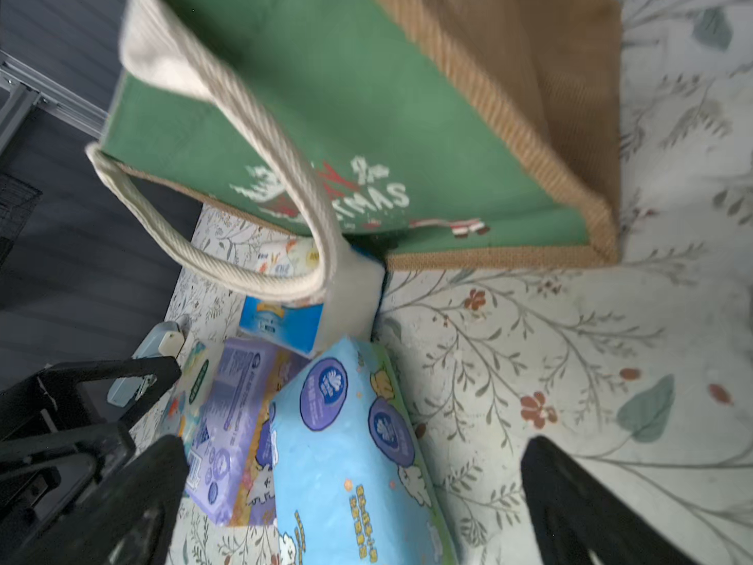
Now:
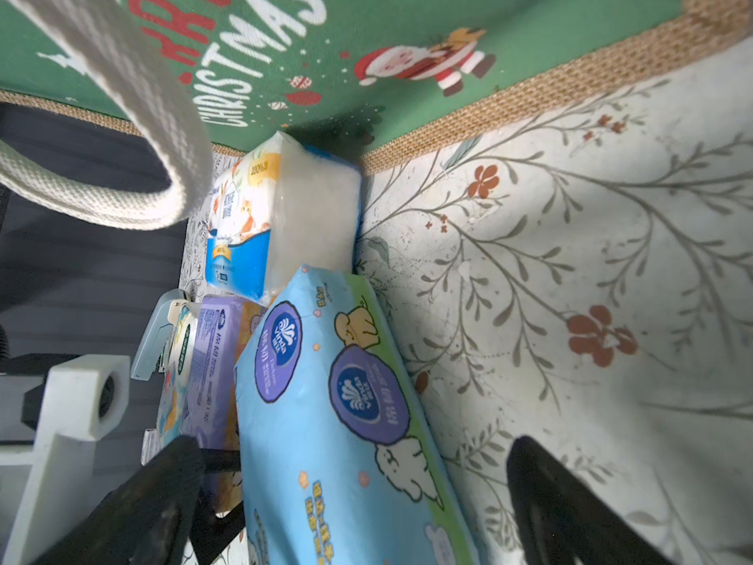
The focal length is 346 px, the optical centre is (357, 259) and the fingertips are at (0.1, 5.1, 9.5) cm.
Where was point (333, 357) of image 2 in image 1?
[370, 403]
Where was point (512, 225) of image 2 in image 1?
[492, 333]
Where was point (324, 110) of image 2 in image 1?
[375, 230]
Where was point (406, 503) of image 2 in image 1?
[416, 506]
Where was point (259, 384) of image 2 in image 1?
[306, 416]
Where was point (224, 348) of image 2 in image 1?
[256, 384]
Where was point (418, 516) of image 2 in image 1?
[423, 515]
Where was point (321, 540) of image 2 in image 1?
[362, 523]
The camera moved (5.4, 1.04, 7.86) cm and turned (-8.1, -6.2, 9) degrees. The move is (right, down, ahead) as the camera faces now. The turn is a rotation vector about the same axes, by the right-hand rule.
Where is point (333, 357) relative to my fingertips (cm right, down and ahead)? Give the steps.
In image 1: (370, 403)
Lens distortion: small
With the camera's turn undone = (370, 403) rotated by (8.1, 6.2, -9) degrees = (424, 344)
Parallax in x = 424 - 333 = 91 px
Pixels from centre = 424 - 357 = 67 px
Depth = (focal length · move right - pixels from centre · move ahead) / parallax = (346 · 5.4 - 67 · 7.86) / 91 = (1868.4 - 526.62) / 91 = 1341.78 / 91 = 14.7 cm
Right of the camera ≈ -1.0 cm
Down from the camera ≈ 3.9 cm
From the fingertips = (right, down, depth) - fingertips = (-1.0, 3.9, 14.7) - (0.1, 5.1, 9.5) = (-1.1, -1.2, 5.2) cm
Would the fingertips close on that exact spot? no
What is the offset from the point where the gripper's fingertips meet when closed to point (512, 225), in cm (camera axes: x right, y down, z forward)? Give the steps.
In image 1: (492, 333)
Lens distortion: small, but non-square pixels can throw off triangulation
Depth ≈ 14.5 cm
Right of the camera = (x - centre x) · depth / focal length = (512 - 357) · 14.5 / 346 = 6.5 cm
Down from the camera = (y - centre y) · depth / focal length = (225 - 259) · 14.5 / 346 = -1.4 cm
From the fingertips = (right, down, depth) - fingertips = (6.5, -1.4, 14.5) - (0.1, 5.1, 9.5) = (6.4, -6.5, 5.0) cm
Would the fingertips close on that exact spot? no
